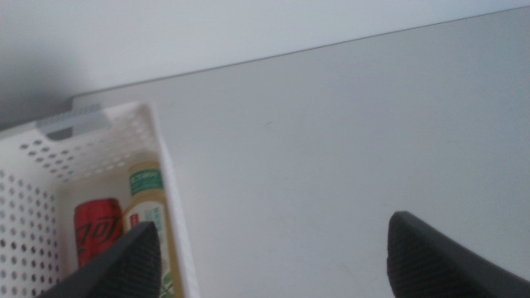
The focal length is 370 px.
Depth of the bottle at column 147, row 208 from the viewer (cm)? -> Around 44.2 cm.
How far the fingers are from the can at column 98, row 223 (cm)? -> About 38.9 cm.
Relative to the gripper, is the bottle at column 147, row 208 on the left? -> Yes
